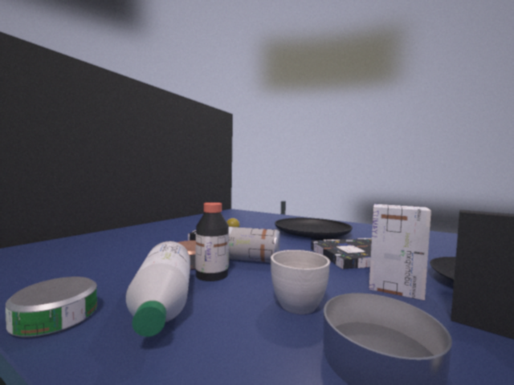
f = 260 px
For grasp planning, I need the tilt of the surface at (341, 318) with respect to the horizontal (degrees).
87
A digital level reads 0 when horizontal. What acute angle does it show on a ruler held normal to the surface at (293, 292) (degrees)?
10
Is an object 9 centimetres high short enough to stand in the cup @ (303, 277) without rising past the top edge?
No.
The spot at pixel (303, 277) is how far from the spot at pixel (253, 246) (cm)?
20
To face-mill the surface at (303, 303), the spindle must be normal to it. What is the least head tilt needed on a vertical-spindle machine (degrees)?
70
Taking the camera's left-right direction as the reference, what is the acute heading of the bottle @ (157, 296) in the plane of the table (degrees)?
77
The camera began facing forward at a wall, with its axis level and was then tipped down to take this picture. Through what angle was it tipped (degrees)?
4
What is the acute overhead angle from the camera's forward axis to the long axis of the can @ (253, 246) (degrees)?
80
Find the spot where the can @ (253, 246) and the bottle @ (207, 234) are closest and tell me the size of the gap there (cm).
3
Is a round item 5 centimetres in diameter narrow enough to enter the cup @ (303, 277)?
Yes.
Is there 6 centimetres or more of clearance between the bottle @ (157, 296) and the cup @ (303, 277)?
Yes.
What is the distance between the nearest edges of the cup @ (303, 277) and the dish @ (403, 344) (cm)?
3
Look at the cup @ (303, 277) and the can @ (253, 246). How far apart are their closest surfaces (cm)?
10
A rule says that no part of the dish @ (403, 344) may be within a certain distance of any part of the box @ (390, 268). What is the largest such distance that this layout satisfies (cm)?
11
